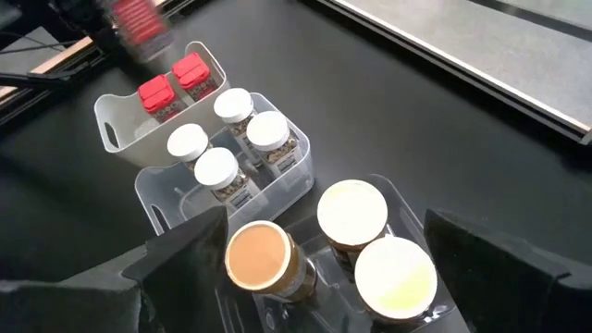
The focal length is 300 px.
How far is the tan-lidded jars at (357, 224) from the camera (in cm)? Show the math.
Actual span ≈ 5.3 cm
Edge pixels: (328, 240), (386, 210)
Span in pixels = √((386 − 328)² + (240 − 210)²) = 65 px
Depth = focal length × actual span ÷ span in pixels = 300 × 5.3 ÷ 65 = 24.5 cm
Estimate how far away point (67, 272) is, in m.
0.420
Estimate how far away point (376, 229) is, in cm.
23.4
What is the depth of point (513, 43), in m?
1.492
